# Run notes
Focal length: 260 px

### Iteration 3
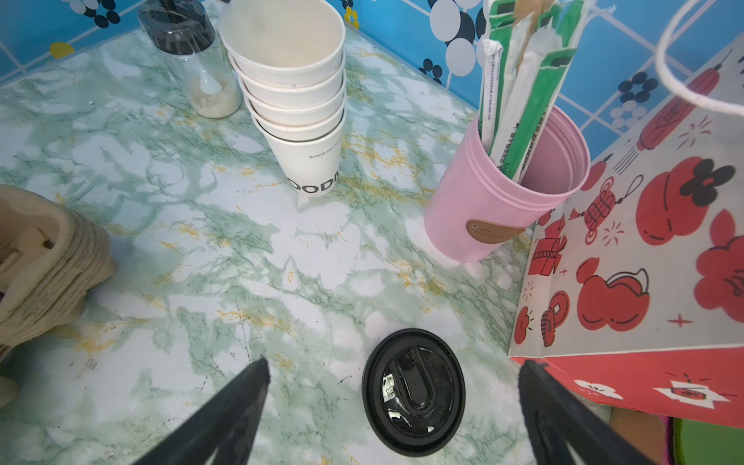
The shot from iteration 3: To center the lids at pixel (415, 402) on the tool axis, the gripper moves 2.0cm to the right and 13.0cm down.

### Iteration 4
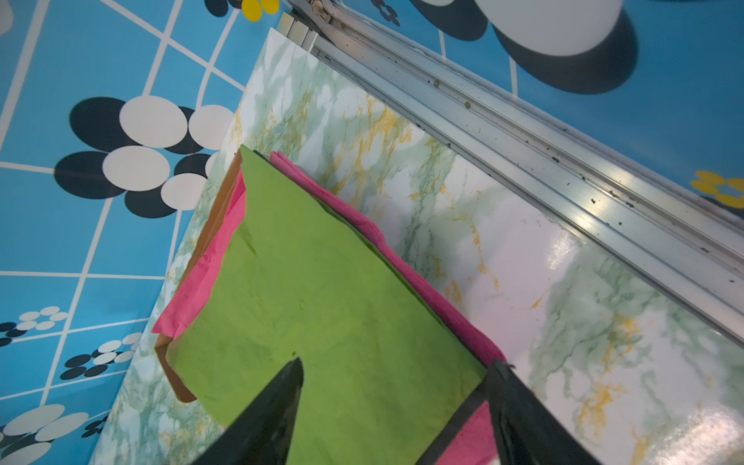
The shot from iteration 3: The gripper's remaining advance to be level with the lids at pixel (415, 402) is 6.7cm.
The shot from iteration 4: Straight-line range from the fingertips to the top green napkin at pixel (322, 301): 7.6cm.
